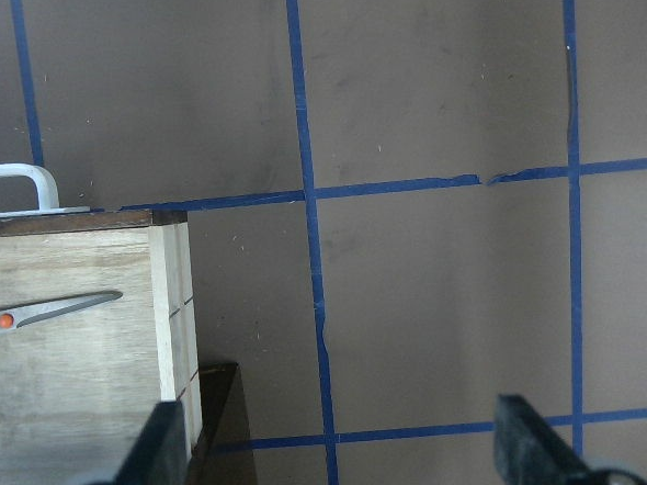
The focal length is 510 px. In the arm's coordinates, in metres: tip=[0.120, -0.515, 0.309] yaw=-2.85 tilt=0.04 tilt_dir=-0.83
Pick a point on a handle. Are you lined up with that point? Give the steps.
Handle: at (44, 180)
Spot straight below the gripper: (319, 261)
Gap right in the image ≈ -0.174 m
Gap up in the image ≈ 0.078 m
Image right, in the arm's axes = (cos(yaw), sin(yaw)) = (cos(-2.85), sin(-2.85)) = (-0.958, -0.287)
Image up, in the arm's axes = (-sin(yaw), cos(yaw)) = (0.287, -0.958)
Move = gap right × image right + gap up × image up = -0.174 × (-0.958, -0.287) + 0.078 × (0.287, -0.958) = (0.189, -0.025) m
New position = tip + move = (0.120, -0.515) + (0.189, -0.025) = (0.309, -0.540) m
Length of the move = √(0.189² + (-0.025)²) = 0.191 m
Lined up (within 0.02 m)? 0.191 ≥ 0.02, so no
